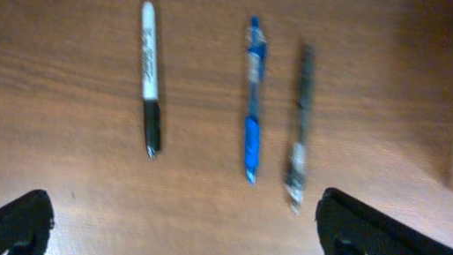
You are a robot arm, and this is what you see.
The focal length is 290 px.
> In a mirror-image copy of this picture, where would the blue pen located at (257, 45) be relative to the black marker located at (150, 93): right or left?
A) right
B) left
B
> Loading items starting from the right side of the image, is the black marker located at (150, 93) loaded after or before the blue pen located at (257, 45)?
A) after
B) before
A
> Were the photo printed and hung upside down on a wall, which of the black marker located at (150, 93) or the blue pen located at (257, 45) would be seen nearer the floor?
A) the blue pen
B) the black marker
A
